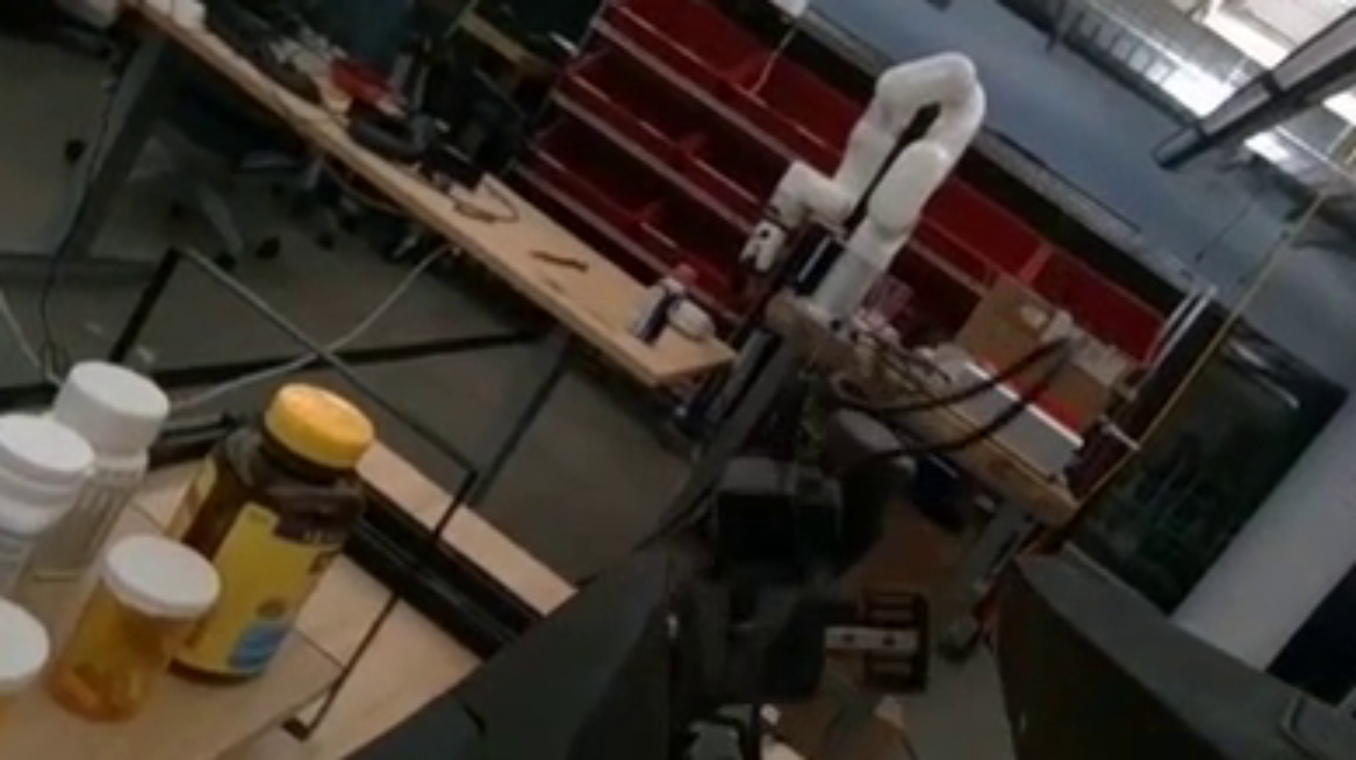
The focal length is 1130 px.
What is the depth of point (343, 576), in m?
0.764
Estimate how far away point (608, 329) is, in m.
2.245
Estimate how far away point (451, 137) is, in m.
2.832
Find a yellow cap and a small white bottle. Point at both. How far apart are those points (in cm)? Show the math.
Yellow cap: at (311, 416), depth ~ 51.5 cm
Small white bottle: at (19, 486), depth ~ 44.9 cm
Difference in the image plane ~ 9.7 cm
Depth difference = 51.5 - 44.9 = 6.6 cm
Total distance = sqrt(difference in the image plane**2 + depth difference**2) = sqrt(9.7**2 + 6.6**2) = 11.7 cm
